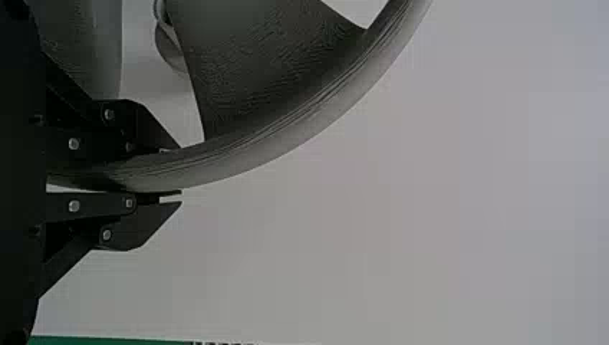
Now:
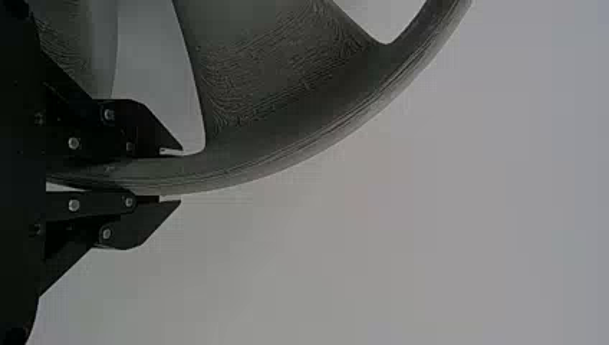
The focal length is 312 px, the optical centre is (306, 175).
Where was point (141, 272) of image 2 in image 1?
[132, 296]
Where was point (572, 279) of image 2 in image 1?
[430, 315]
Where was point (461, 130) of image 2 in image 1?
[352, 210]
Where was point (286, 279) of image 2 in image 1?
[234, 307]
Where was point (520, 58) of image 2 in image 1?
[386, 170]
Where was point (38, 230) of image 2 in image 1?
on the gripper
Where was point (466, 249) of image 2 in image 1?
[357, 290]
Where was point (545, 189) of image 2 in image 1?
[407, 251]
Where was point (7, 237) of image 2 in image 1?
on the gripper
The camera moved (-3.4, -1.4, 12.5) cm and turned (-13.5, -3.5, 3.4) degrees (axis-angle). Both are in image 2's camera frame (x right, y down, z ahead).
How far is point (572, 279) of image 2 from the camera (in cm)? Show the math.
In image 1: (430, 315)
Lens distortion: small
With the camera's turn undone = (430, 315) rotated by (13.5, 3.5, -3.4) degrees = (449, 229)
Disparity in x = 449 - 572 = -123 px
Pixels from centre = 449 - 306 = 143 px
Depth = (focal length * move right - pixels from centre * move ahead) / disparity = (312 * (-3.4) - 143 * 12.5) / (-123) = (-1060.8 - 1787.5) / (-123) = -2848.3 / (-123) = 23.2 cm
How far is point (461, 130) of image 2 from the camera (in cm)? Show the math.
In image 1: (352, 210)
Lens distortion: small
With the camera's turn undone = (352, 210) rotated by (13.5, 3.5, -3.4) degrees = (372, 133)
Disparity in x = 372 - 461 = -89 px
Pixels from centre = 372 - 306 = 66 px
Depth = (focal length * move right - pixels from centre * move ahead) / disparity = (312 * (-3.4) - 66 * 12.5) / (-89) = (-1060.8 - 825) / (-89) = -1885.8 / (-89) = 21.2 cm
